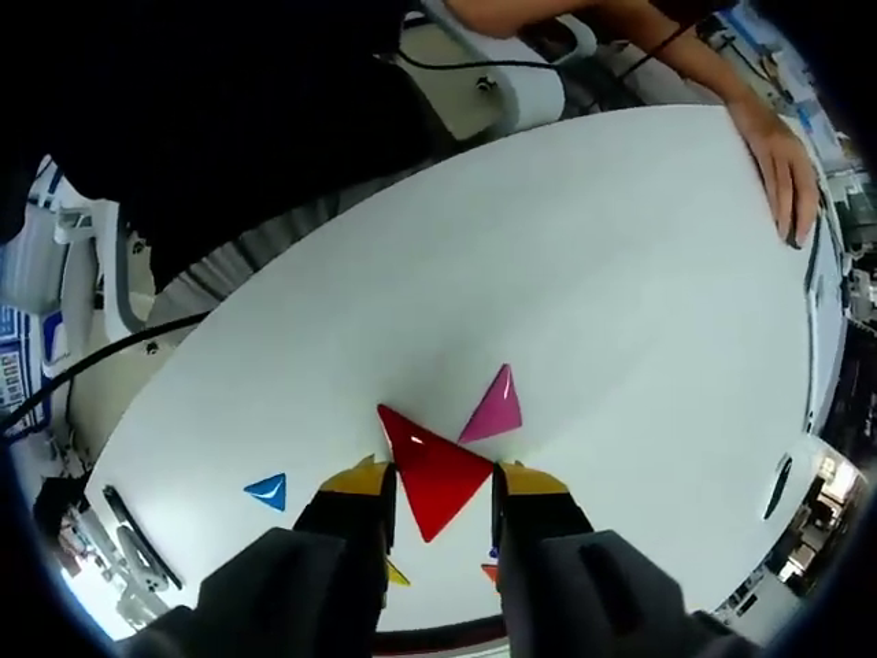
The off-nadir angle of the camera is 4 degrees.
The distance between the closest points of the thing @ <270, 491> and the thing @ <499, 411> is 95 millimeters.
